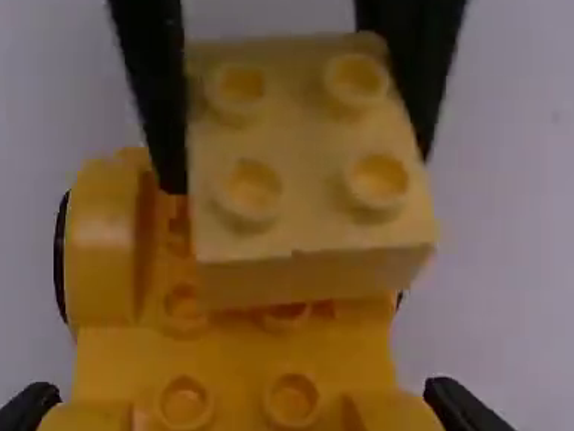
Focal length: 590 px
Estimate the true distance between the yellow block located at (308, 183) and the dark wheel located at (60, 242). Approx. 4.1cm
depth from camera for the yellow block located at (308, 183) Approx. 7.9cm
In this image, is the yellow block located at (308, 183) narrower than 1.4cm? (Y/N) N
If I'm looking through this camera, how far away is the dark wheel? Approx. 9.3cm
